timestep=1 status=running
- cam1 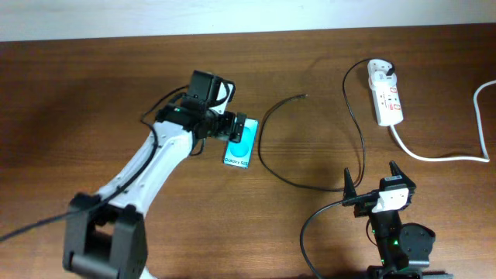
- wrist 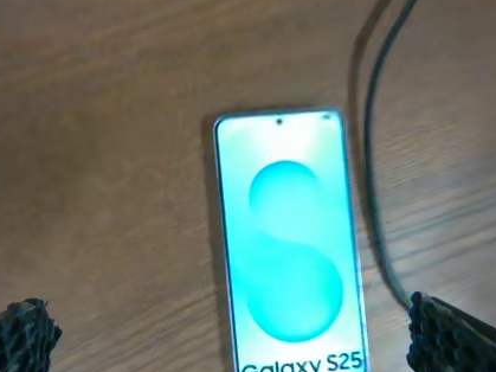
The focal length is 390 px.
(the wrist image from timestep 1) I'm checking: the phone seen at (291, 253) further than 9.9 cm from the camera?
yes
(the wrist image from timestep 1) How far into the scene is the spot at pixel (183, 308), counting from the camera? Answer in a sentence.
The spot at pixel (183, 308) sits about 20.5 cm away.
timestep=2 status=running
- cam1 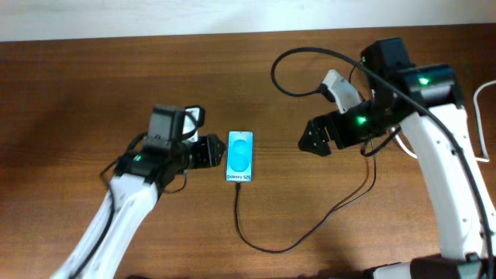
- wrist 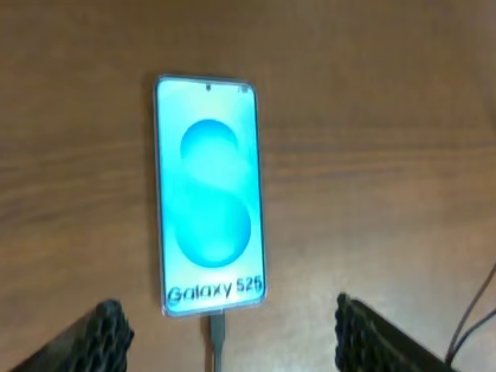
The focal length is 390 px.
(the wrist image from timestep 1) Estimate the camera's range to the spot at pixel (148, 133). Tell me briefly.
Roughly 20.8 cm from the viewpoint.
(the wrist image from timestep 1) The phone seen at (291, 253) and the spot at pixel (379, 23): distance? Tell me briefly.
~14.5 cm
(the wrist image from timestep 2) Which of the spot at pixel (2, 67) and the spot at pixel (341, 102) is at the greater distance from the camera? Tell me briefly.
Farther: the spot at pixel (341, 102)
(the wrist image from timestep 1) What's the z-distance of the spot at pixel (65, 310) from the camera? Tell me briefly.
Around 19.7 cm.
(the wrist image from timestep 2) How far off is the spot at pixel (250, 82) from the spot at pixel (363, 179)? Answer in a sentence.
I get 12.2 cm.
